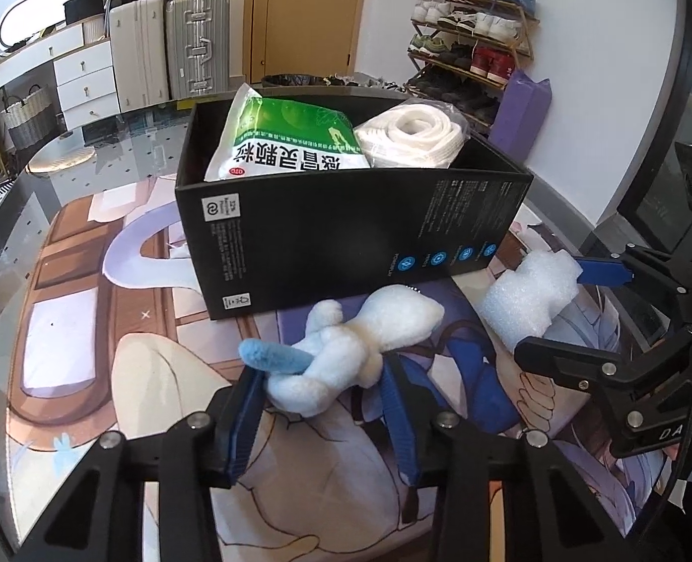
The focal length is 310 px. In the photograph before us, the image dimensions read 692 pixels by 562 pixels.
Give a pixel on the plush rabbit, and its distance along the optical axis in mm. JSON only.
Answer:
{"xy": [352, 344], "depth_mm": 107}

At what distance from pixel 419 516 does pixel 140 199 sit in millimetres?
272

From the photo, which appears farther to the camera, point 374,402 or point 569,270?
point 569,270

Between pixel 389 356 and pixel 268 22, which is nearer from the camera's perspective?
pixel 389 356

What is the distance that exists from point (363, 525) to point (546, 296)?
0.139m

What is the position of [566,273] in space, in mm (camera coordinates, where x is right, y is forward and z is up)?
(136, 155, 5)

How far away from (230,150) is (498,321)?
0.148 m

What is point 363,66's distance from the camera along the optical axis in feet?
6.880

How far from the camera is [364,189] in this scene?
0.118 m

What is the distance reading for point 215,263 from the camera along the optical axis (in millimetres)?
118

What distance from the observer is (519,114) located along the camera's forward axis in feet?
3.470

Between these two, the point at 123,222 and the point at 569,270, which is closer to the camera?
the point at 569,270

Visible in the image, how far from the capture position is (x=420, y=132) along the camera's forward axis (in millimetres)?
168

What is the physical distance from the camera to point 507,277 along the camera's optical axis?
14.2cm

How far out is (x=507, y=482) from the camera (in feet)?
0.210

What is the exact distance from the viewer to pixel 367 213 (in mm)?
127

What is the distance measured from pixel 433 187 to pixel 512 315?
0.071 meters

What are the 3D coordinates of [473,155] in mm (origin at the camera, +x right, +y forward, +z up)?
(86, 183, 83)
